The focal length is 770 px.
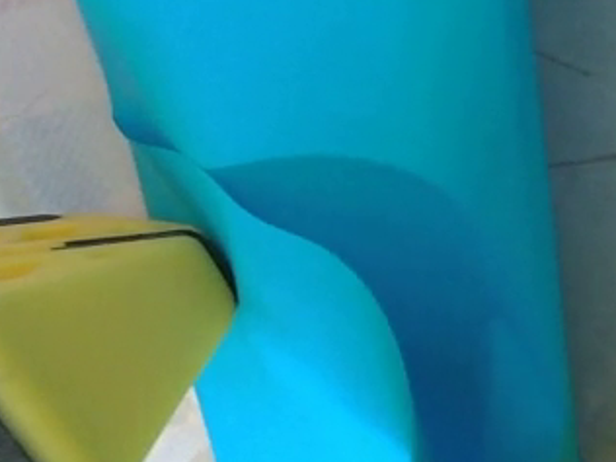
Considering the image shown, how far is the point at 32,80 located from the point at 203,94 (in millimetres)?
61

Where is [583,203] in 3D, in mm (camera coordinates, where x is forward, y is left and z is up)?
(70, -26, 3)

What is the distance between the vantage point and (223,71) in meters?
0.100

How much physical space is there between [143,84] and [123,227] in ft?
0.080

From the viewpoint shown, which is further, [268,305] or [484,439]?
[268,305]

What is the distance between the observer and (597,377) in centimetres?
7.7

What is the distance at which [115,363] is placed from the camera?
10.8 cm

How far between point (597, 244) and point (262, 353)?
67 mm

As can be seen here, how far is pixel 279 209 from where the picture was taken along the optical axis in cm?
10.4

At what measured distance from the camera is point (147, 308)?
4.43 inches

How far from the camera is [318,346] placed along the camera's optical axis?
0.365ft

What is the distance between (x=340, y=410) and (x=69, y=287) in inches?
1.65

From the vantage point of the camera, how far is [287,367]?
12.1 cm

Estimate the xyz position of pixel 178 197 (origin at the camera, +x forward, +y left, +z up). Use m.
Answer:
(0.128, 0.020, 0.005)

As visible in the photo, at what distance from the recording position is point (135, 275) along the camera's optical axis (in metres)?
0.112

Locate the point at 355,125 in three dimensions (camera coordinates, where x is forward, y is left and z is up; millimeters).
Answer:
(86, -6, 12)

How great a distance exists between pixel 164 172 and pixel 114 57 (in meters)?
0.019

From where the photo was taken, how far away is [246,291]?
0.120 m

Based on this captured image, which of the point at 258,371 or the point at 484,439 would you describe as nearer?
the point at 484,439
